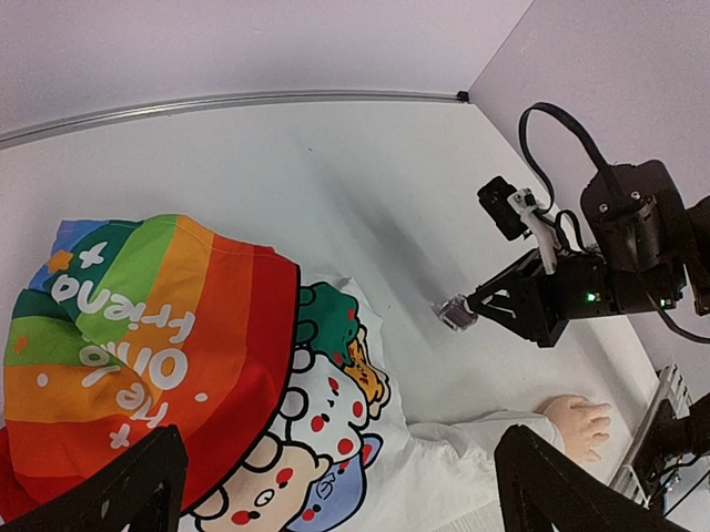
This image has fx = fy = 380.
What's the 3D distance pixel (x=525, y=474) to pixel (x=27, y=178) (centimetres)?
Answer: Straight line: 47.8 centimetres.
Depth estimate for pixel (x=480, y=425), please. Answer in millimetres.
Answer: It's about 322 millimetres away.
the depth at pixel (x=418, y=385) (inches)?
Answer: That's 14.1 inches.
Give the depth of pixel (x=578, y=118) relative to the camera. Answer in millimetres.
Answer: Around 604 millimetres.
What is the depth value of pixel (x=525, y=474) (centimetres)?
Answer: About 8.1 centimetres.
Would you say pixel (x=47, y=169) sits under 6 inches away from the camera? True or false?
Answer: False.
